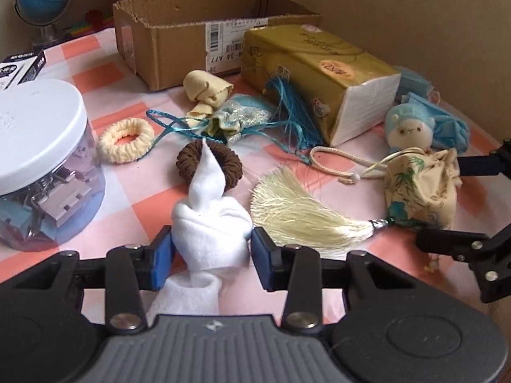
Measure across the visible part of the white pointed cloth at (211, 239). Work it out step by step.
Actual span ≈ 3.7 cm
Edges: (171, 230), (248, 249)
Span in the image = sqrt((248 - 171)^2 + (249 - 230)^2) = 79 px
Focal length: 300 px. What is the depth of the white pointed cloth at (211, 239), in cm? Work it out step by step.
Distance from the camera = focal length * actual span / span in the image = 300 * 3.7 / 79 = 14.1 cm
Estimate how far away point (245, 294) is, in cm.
15.1
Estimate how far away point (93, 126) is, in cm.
26.0
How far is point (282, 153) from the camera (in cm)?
23.5
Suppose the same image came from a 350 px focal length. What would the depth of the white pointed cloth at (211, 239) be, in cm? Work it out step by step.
Distance from the camera = focal length * actual span / span in the image = 350 * 3.7 / 79 = 16.4 cm
